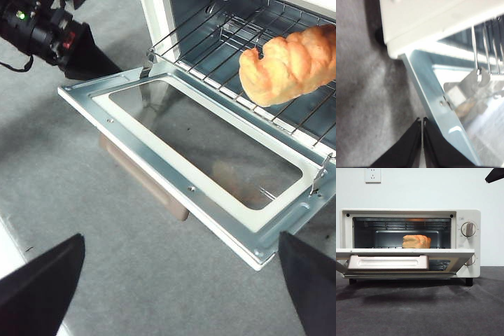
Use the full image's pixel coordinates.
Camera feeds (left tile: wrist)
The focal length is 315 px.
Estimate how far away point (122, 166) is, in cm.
41.4
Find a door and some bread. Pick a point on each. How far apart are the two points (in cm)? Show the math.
Door: at (182, 161), depth ≈ 28.9 cm
Bread: at (298, 64), depth ≈ 29.1 cm
Offset across the image ≈ 13.8 cm
Depth offset = 29.1 - 28.9 = 0.2 cm
Total distance = √(offset across the image² + depth offset²) = √(13.8² + 0.2²) = 13.8 cm
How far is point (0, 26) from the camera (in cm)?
36.8
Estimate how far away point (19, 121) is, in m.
0.49
